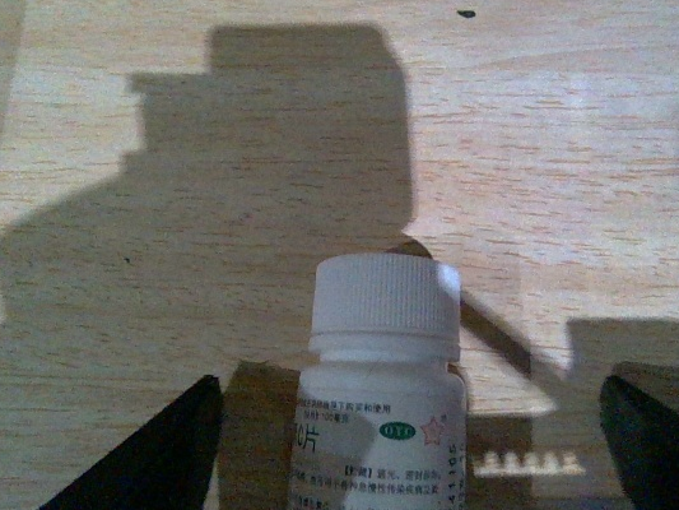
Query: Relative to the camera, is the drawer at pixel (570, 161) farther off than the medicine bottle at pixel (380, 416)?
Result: Yes.
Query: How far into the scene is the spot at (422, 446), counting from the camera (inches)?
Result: Approximately 2.9 inches.
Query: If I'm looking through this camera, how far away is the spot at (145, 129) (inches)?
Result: Approximately 4.7 inches.
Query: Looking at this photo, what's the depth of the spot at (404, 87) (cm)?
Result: Approximately 11.7 centimeters.
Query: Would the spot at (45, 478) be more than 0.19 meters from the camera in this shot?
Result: No.
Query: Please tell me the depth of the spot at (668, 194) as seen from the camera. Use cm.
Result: Approximately 10.4 centimeters.
